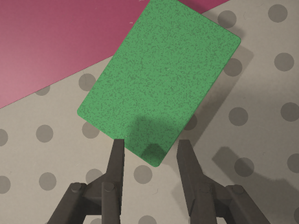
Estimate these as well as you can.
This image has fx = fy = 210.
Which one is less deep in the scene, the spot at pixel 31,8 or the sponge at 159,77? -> sponge at 159,77
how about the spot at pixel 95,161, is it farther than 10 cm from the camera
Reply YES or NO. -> YES
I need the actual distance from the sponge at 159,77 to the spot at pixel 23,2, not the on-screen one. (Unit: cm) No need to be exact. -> 14
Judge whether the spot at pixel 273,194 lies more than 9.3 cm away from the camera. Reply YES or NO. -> YES
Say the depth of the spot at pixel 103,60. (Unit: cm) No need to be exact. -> 18
